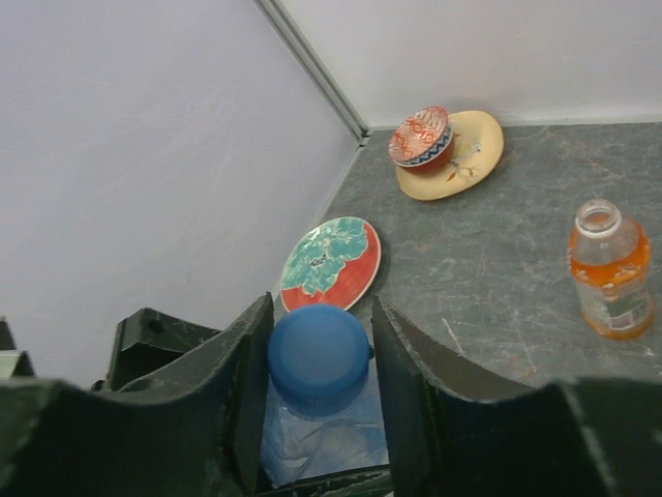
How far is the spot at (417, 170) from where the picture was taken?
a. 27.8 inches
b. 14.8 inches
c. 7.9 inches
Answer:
a
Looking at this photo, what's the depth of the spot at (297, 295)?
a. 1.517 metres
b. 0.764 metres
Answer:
b
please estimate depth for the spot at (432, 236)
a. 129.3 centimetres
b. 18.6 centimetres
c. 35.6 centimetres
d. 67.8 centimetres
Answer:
d
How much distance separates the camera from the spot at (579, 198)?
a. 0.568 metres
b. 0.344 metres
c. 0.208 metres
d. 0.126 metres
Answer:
a
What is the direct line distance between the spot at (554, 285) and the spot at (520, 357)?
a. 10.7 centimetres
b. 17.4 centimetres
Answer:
a
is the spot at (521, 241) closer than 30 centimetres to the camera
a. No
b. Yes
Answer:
a
